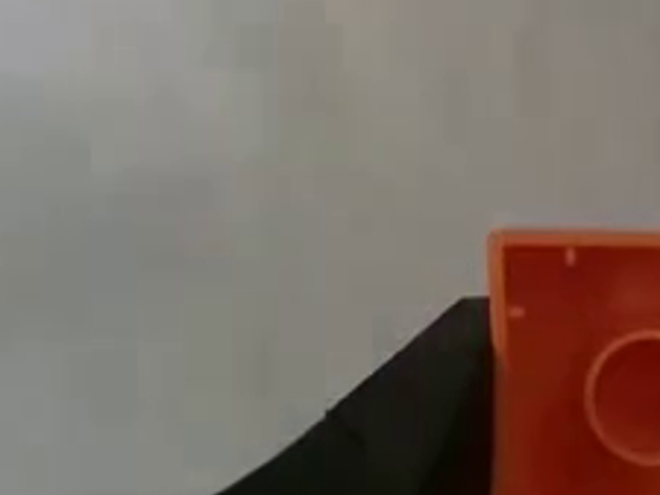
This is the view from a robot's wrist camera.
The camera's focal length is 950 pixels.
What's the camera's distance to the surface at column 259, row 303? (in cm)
roughly 27.4cm
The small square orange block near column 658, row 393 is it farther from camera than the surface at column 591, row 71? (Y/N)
N
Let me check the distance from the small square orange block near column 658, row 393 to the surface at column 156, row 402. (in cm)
roughly 19.9cm
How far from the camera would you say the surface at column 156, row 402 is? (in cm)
roughly 26.8cm
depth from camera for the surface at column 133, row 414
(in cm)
roughly 26.7cm
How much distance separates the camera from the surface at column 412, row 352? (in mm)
roughly 91mm
